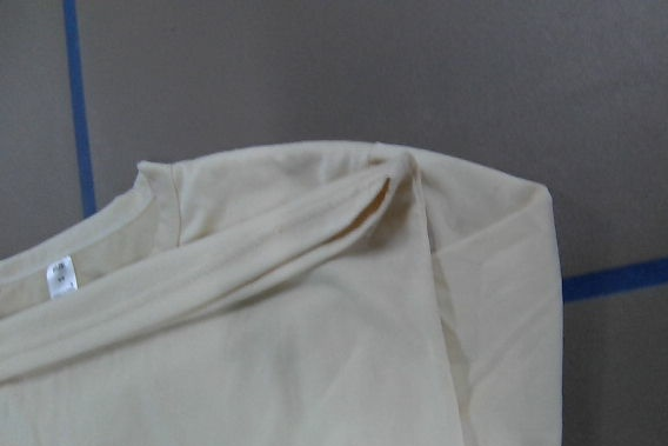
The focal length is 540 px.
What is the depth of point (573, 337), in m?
0.216
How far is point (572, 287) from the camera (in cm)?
21.7
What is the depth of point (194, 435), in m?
0.266
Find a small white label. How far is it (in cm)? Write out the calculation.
Location: (61, 273)
Endpoints: (56, 260), (64, 293)
Span in pixels = √((64 - 56)² + (293 - 260)²) = 34 px
Real span ≈ 2.1 cm
Depth = focal length · real span / span in pixels = 540 · 2.1 / 34 = 33.4 cm
